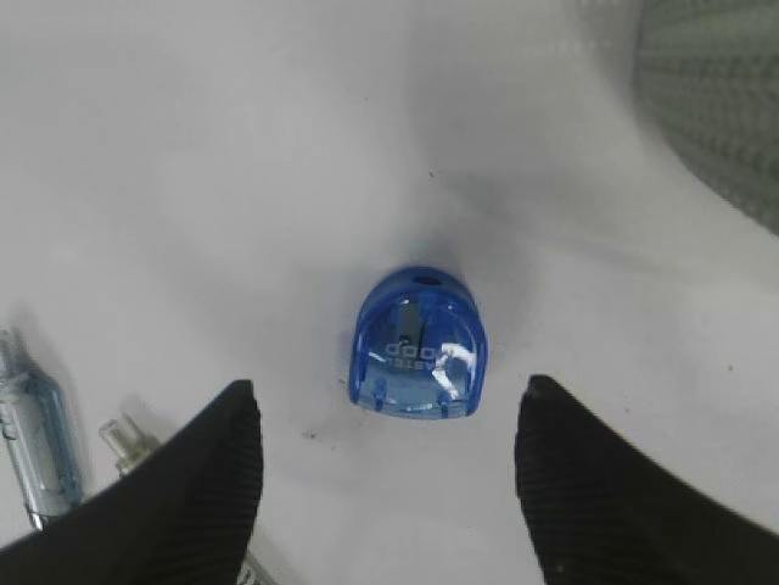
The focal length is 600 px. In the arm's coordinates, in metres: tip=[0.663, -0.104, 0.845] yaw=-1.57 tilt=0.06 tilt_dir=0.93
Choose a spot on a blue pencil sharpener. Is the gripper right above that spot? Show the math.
Blue pencil sharpener: pixel (420, 340)
Going straight down, the gripper lands at: (389, 314)
Offset right in the image: about 0.008 m
Offset up in the image: about -0.007 m
Image right, in the arm's axes = (cos(yaw), sin(yaw)) = (cos(-1.57), sin(-1.57)) = (0.001, -1.000)
Image up, in the arm's axes = (-sin(yaw), cos(yaw)) = (1.000, 0.001)
Move = offset right * image right + offset up * image up = 0.008 * (0.001, -1.000) + (-0.007) * (1.000, 0.001) = (-0.007, -0.008) m
New position = tip + move = (0.663, -0.104) + (-0.007, -0.008) = (0.656, -0.112) m
Distance to move = sqrt((-0.007)^2 + (-0.008)^2) = 0.011 m
Lined up (within 0.02 m)? 0.011 < 0.02, so yes
